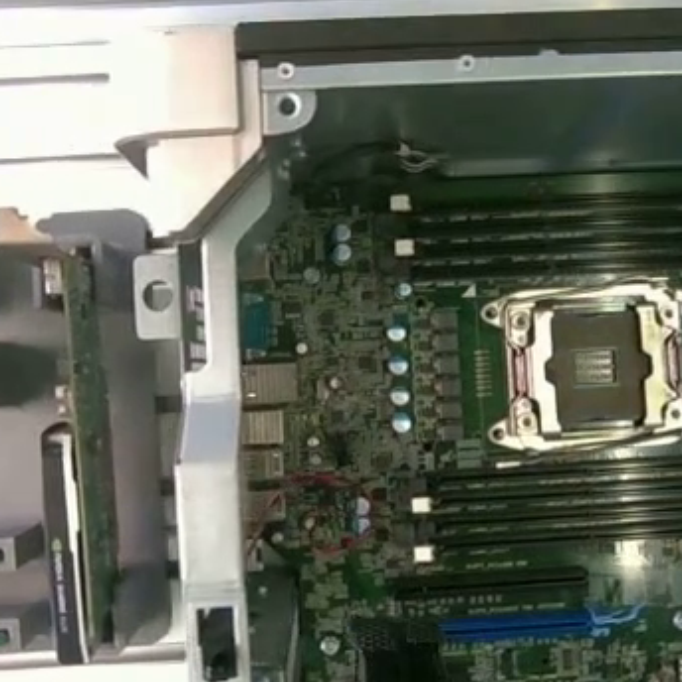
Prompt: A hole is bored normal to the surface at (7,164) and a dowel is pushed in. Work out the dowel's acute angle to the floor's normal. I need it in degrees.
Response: 0°

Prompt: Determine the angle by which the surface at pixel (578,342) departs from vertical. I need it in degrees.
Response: 89°

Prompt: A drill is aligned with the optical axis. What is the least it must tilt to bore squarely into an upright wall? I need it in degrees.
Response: 87°

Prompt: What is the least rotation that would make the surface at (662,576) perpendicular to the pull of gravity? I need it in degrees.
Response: 2°

